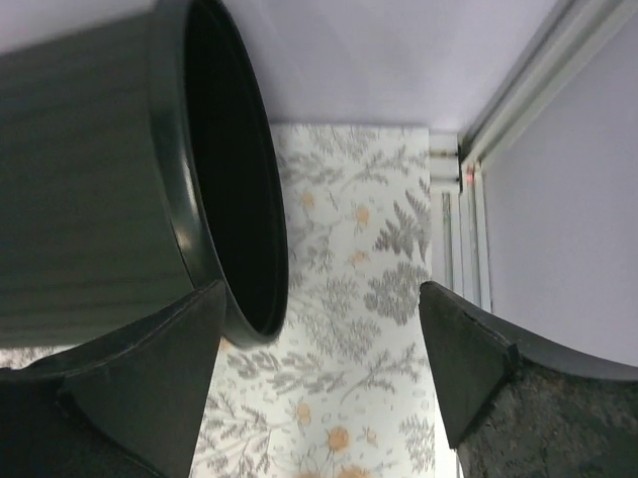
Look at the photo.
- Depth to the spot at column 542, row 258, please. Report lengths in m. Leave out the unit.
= 0.333
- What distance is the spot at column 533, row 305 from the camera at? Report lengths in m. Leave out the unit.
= 0.347
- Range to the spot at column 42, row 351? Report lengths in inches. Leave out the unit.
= 14.5
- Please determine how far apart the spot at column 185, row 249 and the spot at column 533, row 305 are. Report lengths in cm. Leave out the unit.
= 30.8
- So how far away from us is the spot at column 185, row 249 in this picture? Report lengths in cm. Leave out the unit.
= 17.4
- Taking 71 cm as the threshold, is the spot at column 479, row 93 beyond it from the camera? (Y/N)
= N
